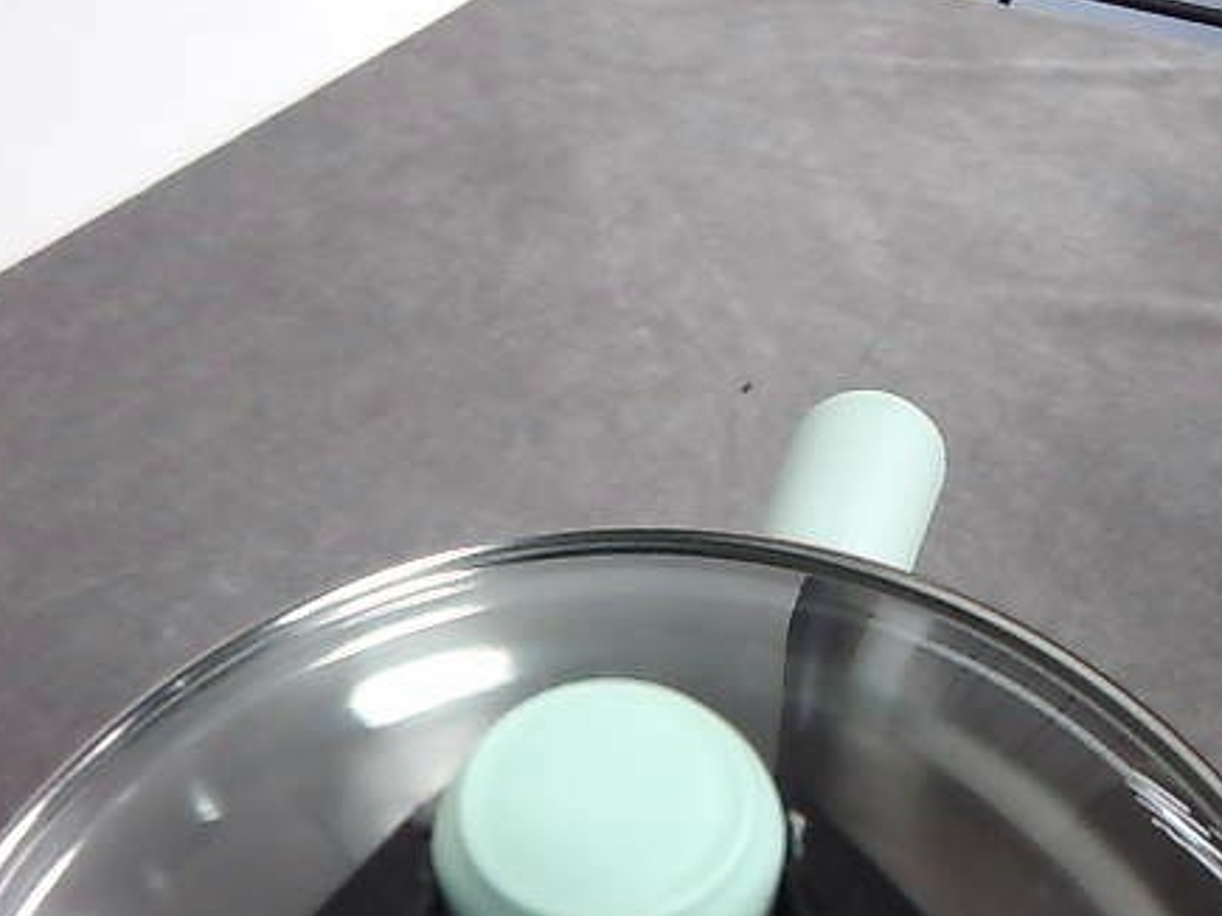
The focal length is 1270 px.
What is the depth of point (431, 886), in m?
0.101
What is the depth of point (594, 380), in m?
0.461
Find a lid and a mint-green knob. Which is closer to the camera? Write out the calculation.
Lid: at (1054, 830), depth ≈ 17.1 cm
Mint-green knob: at (611, 821), depth ≈ 10.8 cm
Depths: 10.8 < 17.1
Answer: mint-green knob
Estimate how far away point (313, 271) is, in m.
0.512
